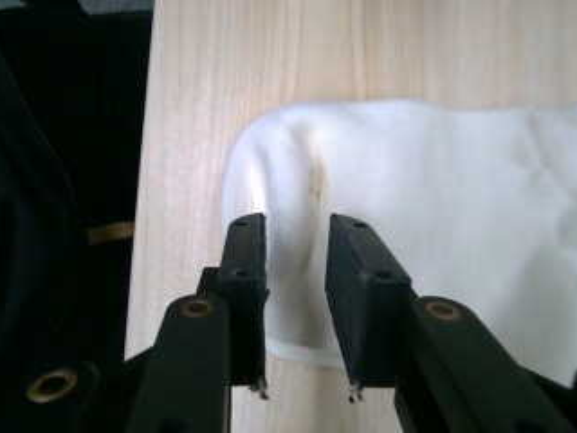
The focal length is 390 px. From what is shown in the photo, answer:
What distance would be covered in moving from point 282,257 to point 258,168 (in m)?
0.034

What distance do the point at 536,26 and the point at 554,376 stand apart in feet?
0.391

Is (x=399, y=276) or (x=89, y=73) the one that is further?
(x=89, y=73)

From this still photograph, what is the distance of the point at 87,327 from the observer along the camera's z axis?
0.227 metres

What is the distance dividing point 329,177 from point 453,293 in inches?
2.23

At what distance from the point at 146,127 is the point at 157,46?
34 millimetres

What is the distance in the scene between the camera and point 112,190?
25.3cm

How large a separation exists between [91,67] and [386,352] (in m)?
0.276

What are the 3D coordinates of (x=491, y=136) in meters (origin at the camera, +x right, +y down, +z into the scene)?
(0.070, -0.028, 0.141)

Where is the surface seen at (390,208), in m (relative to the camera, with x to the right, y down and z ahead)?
(0.035, -0.003, 0.139)

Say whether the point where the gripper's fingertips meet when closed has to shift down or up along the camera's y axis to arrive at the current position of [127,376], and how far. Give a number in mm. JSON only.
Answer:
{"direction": "down", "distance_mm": 18}

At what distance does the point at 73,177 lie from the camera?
0.240 metres

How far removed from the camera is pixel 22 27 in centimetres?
25.5

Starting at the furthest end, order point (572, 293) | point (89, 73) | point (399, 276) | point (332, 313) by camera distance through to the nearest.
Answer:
point (89, 73), point (572, 293), point (332, 313), point (399, 276)

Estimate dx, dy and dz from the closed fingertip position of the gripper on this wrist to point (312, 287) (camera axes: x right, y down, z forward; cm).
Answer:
(0.8, 1.6, 2.3)

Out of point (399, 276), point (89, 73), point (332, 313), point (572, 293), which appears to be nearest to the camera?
point (399, 276)

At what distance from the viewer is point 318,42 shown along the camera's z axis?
5.90 inches

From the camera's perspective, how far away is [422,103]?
5.68 inches

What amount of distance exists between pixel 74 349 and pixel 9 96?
16.2cm

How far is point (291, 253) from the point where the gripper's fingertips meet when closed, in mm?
25

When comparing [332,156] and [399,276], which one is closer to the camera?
[399,276]

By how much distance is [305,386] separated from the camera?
0.432ft

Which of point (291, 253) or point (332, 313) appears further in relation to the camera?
point (291, 253)

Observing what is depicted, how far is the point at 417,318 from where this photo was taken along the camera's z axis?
6.7 centimetres

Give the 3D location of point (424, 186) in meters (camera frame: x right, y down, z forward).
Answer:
(0.047, -0.010, 0.140)

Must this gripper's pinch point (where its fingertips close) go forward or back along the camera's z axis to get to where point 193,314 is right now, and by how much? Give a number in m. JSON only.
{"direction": "back", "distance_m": 0.044}

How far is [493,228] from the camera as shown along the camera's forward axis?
136mm
